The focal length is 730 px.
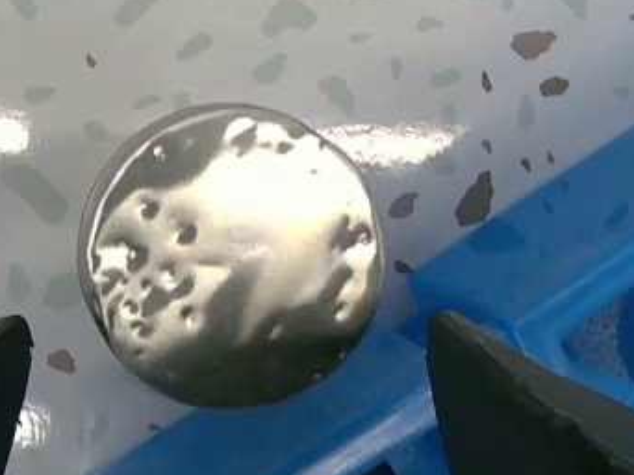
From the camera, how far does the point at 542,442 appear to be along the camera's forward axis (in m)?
0.091

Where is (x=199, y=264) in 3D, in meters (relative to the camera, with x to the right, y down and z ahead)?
(-0.021, 0.005, 0.130)

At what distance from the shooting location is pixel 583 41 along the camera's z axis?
313mm

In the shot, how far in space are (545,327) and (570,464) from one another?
11.4 centimetres

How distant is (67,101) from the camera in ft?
0.855

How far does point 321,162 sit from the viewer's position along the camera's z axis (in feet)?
0.439

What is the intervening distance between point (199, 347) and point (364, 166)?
173 millimetres

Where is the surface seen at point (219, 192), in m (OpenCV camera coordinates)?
(-0.018, -0.008, 0.129)

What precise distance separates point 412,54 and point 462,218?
0.071 metres

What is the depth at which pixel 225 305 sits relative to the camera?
13.2 cm

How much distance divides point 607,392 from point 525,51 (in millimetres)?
153

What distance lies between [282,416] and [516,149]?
15.7 centimetres

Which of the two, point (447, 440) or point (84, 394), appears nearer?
point (447, 440)

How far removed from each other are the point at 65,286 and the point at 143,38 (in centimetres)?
9.8

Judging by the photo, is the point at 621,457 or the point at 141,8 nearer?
the point at 621,457

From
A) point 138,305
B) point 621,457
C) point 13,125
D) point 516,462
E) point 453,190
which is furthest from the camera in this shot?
point 453,190

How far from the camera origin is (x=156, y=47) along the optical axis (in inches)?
10.52

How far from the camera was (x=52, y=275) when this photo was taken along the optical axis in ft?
0.871

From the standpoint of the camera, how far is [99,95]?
26.3 centimetres

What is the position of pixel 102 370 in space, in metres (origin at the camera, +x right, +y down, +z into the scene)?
(-0.082, 0.051, 0.274)

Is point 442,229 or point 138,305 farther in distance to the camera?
point 442,229

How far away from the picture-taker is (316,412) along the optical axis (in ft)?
0.684

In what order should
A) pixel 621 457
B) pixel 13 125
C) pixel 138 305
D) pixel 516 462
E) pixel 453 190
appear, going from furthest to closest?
1. pixel 453 190
2. pixel 13 125
3. pixel 138 305
4. pixel 516 462
5. pixel 621 457
